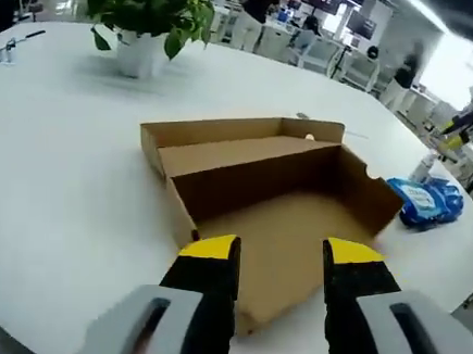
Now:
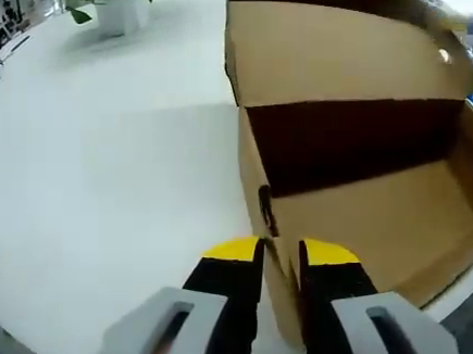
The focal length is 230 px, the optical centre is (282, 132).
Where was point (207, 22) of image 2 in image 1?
[211, 89]
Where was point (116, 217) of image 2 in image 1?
[125, 244]
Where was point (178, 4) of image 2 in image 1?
[187, 61]
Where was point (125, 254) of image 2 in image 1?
[131, 274]
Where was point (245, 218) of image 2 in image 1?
hidden
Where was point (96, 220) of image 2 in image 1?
[105, 242]
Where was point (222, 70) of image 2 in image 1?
hidden
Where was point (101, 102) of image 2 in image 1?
[114, 140]
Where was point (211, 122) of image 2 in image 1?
hidden
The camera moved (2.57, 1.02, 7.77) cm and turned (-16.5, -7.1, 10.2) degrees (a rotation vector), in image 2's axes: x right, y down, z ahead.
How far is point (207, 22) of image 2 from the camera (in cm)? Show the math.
Same point in image 1: (211, 89)
Lens distortion: too large to triangulate
Estimated depth ≈ 47.2 cm
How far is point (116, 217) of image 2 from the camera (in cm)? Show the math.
Same point in image 1: (125, 244)
Lens distortion: too large to triangulate
Estimated depth ≈ 16.3 cm
